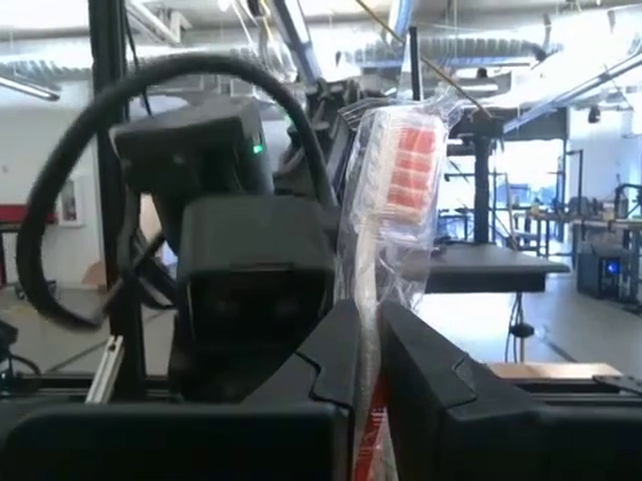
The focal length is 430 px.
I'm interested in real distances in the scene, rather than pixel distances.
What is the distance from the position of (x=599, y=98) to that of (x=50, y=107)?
20.378ft

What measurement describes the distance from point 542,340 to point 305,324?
3.529 meters

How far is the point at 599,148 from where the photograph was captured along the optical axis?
4.559 metres

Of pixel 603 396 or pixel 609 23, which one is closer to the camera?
pixel 603 396

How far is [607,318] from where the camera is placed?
3669 mm

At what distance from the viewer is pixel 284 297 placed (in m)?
0.148

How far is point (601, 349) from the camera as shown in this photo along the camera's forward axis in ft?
9.650

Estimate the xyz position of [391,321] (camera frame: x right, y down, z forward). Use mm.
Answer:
(15, 17, 90)

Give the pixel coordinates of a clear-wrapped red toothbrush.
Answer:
[393,187]

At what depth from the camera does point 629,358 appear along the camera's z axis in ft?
9.101

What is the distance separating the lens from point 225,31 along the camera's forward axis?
13.883 ft

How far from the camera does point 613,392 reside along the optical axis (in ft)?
1.957

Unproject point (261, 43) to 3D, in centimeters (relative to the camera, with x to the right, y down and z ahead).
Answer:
(-57.0, -190.2, 419.0)

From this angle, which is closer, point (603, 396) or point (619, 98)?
point (603, 396)

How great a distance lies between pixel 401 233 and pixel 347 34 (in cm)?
447.0

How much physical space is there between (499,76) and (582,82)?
0.813 m

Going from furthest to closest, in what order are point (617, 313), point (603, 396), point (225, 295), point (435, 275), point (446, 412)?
point (617, 313) > point (435, 275) > point (603, 396) > point (225, 295) > point (446, 412)

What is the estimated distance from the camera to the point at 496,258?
3.463 feet
